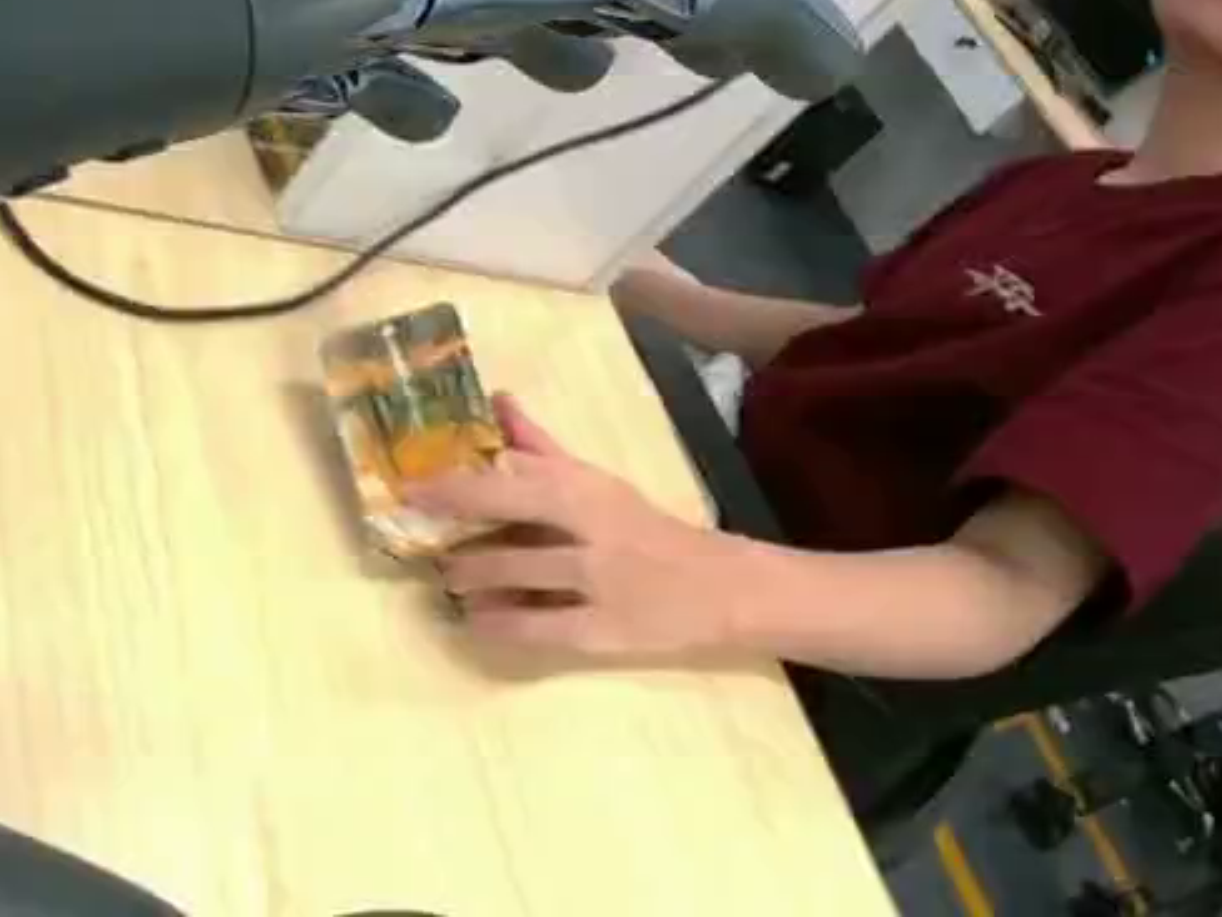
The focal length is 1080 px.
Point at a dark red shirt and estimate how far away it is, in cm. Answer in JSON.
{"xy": [1005, 372], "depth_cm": 64.8}
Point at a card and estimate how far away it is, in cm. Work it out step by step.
Pixel: (399, 372)
Edge pixels: (387, 321), (453, 544)
Size in pixels = sqrt((453 - 387)^2 + (544 - 321)^2) = 233 px
True size ≈ 8.4 cm
Depth = focal length * true size / size in pixels = 1080 * 8.4 / 233 = 38.9 cm
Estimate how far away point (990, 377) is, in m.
0.65
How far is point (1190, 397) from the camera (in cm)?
54.2
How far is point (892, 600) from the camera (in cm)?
48.6
